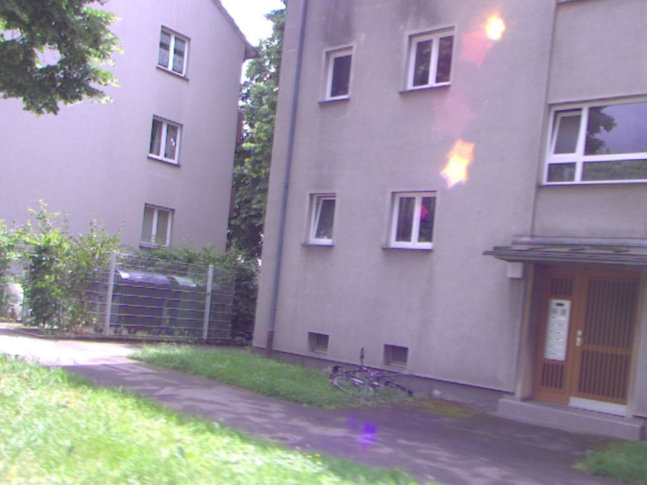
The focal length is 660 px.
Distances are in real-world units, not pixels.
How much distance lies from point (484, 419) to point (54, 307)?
9.31m

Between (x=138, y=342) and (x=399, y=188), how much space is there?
6445mm

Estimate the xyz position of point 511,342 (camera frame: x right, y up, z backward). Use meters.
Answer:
(2.97, -1.50, -10.07)

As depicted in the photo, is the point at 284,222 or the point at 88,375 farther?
the point at 284,222

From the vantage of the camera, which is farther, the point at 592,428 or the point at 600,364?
the point at 600,364

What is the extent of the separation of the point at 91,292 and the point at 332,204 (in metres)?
5.16

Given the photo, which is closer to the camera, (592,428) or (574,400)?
(592,428)

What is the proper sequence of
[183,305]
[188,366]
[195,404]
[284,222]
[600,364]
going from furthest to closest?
[183,305] → [284,222] → [188,366] → [600,364] → [195,404]

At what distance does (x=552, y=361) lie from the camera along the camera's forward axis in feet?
33.1

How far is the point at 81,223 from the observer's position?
20197 millimetres

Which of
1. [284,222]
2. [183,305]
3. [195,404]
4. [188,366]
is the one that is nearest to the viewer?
[195,404]

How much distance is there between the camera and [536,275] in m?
10.1

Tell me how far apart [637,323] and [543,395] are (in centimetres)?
184

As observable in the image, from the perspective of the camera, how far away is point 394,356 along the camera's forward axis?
11799 millimetres

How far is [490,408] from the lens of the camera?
10183mm

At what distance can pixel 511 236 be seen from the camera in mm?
10329

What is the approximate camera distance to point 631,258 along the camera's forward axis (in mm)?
8333

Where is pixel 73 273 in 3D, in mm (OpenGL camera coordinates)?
(-4770, -615, -13190)

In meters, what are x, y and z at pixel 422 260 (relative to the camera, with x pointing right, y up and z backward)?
(1.74, -0.31, -11.42)

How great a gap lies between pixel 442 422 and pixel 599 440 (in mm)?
2102

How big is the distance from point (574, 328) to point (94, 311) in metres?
9.38

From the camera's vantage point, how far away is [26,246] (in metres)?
16.4

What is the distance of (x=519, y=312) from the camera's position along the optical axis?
1003cm
